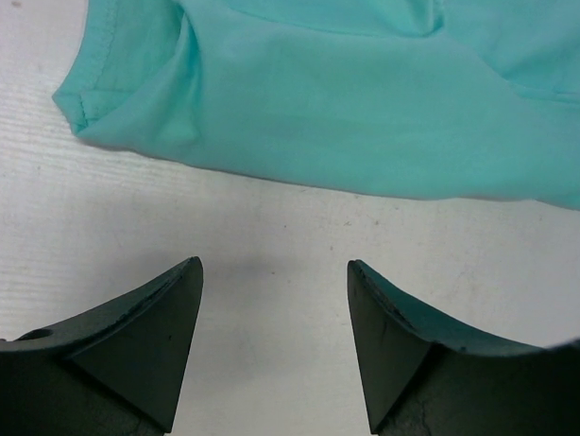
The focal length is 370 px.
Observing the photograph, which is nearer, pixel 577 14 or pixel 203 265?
pixel 203 265

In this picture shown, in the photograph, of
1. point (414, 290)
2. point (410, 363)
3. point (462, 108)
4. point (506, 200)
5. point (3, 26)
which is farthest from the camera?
point (506, 200)

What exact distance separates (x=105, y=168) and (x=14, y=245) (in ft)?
0.18

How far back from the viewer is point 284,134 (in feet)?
0.69

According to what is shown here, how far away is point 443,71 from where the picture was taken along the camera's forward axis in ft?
0.82

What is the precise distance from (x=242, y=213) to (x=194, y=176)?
0.04 meters

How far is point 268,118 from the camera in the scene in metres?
0.20

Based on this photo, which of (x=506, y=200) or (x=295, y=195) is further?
(x=506, y=200)

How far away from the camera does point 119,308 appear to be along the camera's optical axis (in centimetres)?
9.1

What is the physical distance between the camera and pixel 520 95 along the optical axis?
0.30 meters

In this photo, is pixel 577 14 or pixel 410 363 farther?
pixel 577 14

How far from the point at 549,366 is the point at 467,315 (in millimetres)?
301

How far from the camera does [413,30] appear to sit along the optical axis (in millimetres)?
248

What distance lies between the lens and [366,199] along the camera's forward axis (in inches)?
10.09

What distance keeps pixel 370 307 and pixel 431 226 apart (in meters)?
0.20

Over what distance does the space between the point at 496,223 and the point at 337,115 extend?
0.18 meters

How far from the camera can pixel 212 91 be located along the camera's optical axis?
177 mm

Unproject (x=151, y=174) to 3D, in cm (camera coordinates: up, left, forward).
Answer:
(2.3, 7.4, 19.9)

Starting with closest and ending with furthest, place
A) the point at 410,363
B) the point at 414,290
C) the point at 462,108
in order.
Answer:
the point at 410,363 < the point at 462,108 < the point at 414,290

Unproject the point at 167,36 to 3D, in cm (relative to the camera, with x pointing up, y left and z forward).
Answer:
(9.6, 6.4, 19.5)

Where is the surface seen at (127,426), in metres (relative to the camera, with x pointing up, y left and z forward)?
(-0.046, 0.036, 0.081)

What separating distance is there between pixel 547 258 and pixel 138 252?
0.35m

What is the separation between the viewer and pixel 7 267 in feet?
0.58
